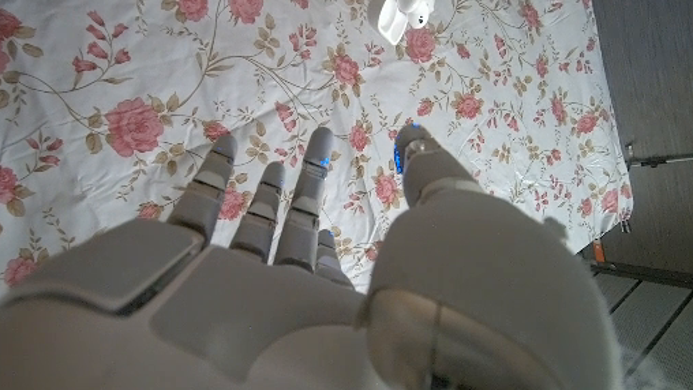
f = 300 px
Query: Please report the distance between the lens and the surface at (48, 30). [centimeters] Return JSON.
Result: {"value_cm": 40.3}
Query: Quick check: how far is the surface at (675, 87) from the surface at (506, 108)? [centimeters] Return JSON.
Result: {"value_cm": 116.3}
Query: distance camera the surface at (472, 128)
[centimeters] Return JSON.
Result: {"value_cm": 75.0}
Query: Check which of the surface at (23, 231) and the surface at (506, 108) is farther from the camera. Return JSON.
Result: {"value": "surface at (506, 108)"}
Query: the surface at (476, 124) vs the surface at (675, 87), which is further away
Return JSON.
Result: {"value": "surface at (675, 87)"}
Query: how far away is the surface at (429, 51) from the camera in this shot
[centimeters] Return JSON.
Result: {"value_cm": 69.7}
